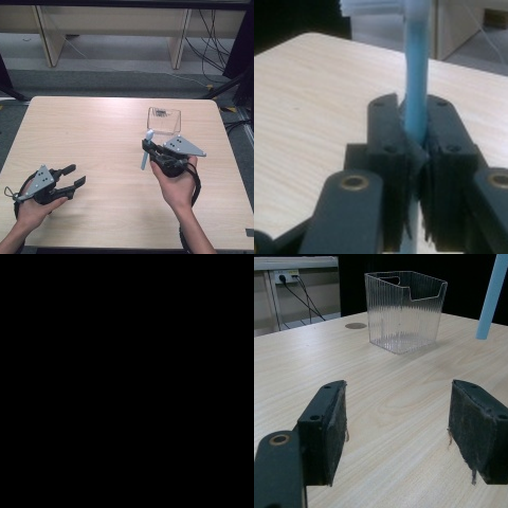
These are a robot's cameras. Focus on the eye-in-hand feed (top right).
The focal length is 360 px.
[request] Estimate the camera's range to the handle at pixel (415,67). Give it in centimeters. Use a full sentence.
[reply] From the viewpoint of this photo, the handle at pixel (415,67) is 8.3 cm away.
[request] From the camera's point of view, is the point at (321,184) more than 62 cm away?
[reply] no
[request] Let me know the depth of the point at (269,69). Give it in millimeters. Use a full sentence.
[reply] Relative to the camera, the point at (269,69) sits at a depth of 559 mm.
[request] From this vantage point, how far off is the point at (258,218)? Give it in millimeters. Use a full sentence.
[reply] The point at (258,218) sits 320 mm from the camera.
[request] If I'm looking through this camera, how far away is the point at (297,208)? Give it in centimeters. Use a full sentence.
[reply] Looking through the camera, the point at (297,208) is about 32.6 cm away.
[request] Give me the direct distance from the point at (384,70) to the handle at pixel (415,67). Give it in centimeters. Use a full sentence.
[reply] In the real scene, the point at (384,70) and the handle at pixel (415,67) are separated by 44.8 cm, point to point.
